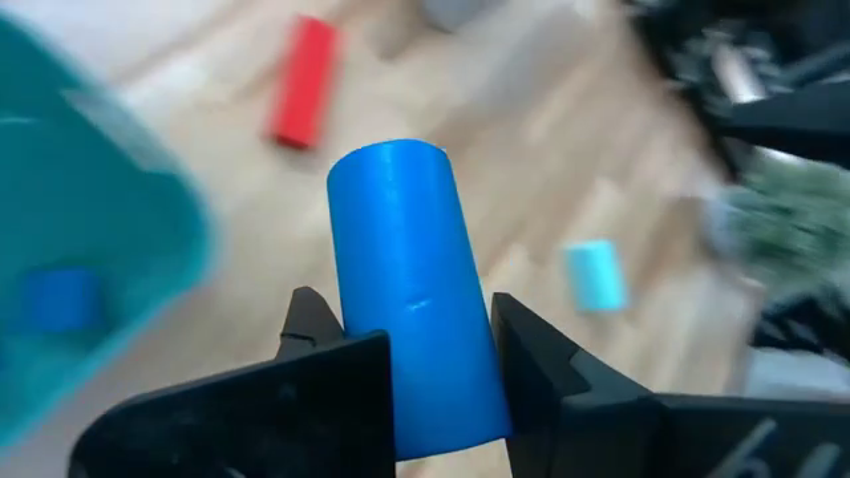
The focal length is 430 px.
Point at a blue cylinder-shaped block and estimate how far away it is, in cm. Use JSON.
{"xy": [415, 308], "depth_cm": 8.1}
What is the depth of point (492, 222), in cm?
37.4
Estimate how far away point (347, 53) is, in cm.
32.2
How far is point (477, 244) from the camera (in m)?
0.36
